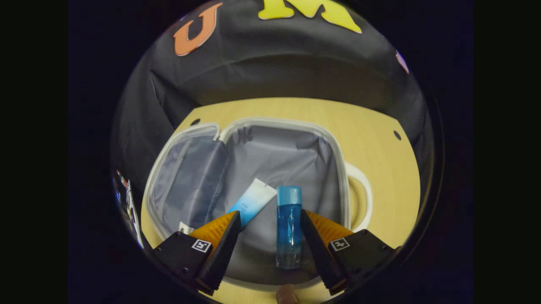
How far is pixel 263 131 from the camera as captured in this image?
0.912ft

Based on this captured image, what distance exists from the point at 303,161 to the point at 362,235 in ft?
0.680

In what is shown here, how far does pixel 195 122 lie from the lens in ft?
1.590

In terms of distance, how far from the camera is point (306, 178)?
0.250 metres

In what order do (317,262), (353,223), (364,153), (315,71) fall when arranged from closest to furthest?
(317,262)
(353,223)
(364,153)
(315,71)

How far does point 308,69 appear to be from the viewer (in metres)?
0.394

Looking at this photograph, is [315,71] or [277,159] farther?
[315,71]

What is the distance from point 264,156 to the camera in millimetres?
285

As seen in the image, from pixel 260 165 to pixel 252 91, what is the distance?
0.372 m

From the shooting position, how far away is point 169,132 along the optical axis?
0.485m

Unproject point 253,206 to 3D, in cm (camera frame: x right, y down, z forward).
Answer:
(-2.3, 7.6, 21.5)

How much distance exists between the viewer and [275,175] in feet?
0.858

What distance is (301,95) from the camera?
50.1 cm

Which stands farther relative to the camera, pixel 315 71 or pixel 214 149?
pixel 315 71

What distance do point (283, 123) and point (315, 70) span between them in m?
0.377

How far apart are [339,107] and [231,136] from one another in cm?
39.8

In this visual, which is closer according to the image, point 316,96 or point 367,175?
point 367,175

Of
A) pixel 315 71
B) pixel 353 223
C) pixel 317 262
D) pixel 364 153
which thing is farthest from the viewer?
pixel 315 71

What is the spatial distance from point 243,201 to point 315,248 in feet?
0.514

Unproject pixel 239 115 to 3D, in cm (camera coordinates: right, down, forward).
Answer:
(-9.4, -18.8, 43.6)

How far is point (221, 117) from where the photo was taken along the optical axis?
18.06 inches

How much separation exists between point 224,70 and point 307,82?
32.0 centimetres

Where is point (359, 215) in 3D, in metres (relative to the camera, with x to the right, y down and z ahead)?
(0.180, 0.114, 0.213)
